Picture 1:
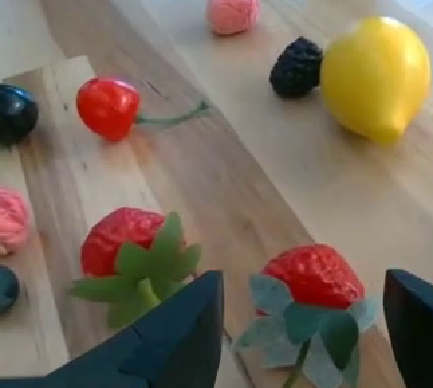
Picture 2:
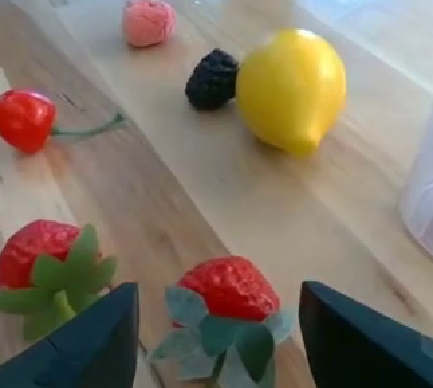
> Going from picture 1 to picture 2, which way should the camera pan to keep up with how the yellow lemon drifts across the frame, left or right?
Left
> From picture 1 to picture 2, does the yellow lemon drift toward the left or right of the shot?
Left
